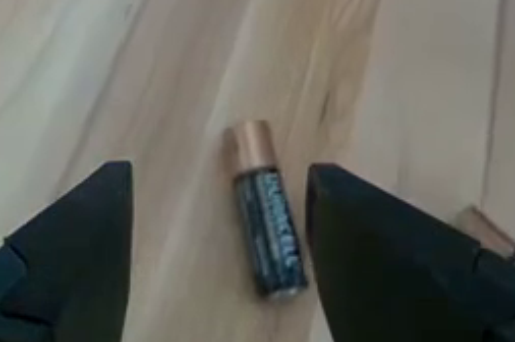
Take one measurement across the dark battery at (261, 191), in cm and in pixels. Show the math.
True size ≈ 5.0 cm
Edges: (247, 124), (284, 297)
Size in pixels = √((284 - 247)² + (297 - 124)²) = 177 px
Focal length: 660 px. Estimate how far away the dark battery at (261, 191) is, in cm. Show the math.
Depth = focal length × true size / size in pixels = 660 × 5.0 / 177 = 18.6 cm
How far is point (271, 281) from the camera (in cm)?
17.3
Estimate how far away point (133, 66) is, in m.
0.212
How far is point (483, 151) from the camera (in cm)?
21.5
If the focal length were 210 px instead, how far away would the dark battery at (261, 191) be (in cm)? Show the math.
Depth = focal length × true size / size in pixels = 210 × 5.0 / 177 = 5.9 cm
